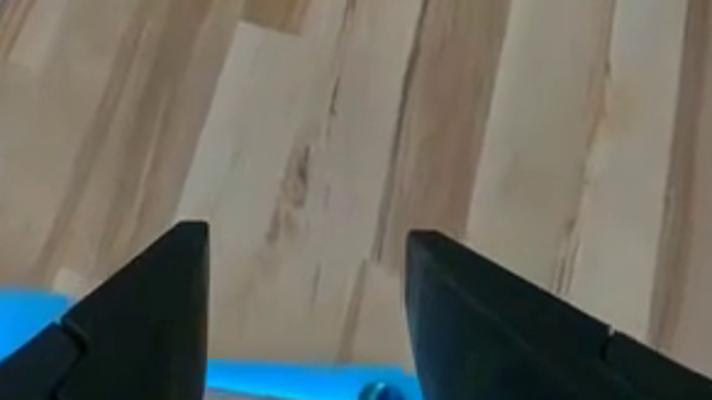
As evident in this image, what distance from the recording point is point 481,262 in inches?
3.81

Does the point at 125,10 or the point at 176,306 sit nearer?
the point at 176,306

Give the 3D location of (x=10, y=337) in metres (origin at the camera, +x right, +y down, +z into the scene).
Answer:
(-0.152, 0.061, 0.335)

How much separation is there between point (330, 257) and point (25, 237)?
14.2 centimetres

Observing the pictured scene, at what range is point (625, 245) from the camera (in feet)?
1.289

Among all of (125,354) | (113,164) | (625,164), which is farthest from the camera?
(625,164)

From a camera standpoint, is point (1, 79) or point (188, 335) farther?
point (1, 79)

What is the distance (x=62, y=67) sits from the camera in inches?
14.79

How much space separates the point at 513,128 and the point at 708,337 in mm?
126

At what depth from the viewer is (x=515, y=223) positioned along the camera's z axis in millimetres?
388

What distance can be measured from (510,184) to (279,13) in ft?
0.466

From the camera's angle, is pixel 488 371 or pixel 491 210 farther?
pixel 491 210

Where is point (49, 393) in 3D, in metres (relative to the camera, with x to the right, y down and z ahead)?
(-0.024, 0.016, 0.061)

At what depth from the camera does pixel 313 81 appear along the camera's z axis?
1.288 feet

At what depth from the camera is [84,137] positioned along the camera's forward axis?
36.8 centimetres

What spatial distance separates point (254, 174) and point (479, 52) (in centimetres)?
13.1

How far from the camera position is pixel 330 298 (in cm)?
36.6

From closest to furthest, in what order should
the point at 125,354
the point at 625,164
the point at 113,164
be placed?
the point at 125,354
the point at 113,164
the point at 625,164

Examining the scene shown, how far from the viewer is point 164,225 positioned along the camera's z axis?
1.192 ft

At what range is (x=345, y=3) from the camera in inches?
16.00

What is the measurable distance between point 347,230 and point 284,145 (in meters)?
0.051

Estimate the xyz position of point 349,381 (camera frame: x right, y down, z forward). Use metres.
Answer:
(-0.004, 0.077, 0.349)

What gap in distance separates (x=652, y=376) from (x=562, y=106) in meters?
0.350
